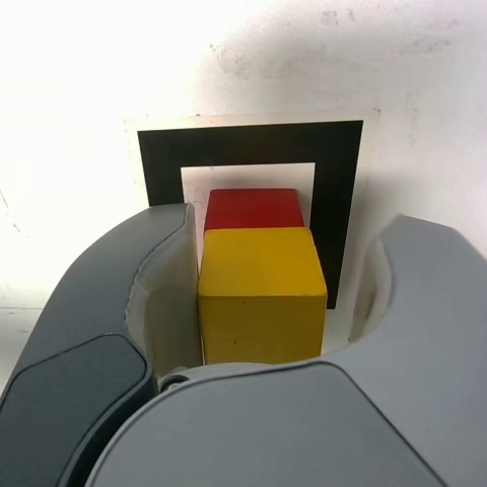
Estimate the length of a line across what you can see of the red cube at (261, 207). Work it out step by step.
Physical size: about 4.0 cm
Edges: (207, 210), (300, 206)
Apparent size = sqrt((300 - 207)^2 + (210 - 206)^2) = 93 px
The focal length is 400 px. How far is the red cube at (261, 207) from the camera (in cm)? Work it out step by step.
Distance from the camera = focal length * physical size / apparent size = 400 * 4.0 / 93 = 17.2 cm
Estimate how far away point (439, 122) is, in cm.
16.2
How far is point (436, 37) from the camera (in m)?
0.146
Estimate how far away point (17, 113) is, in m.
0.181
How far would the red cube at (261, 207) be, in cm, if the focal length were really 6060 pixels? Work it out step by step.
Distance from the camera = focal length * physical size / apparent size = 6060 * 4.0 / 93 = 260.6 cm
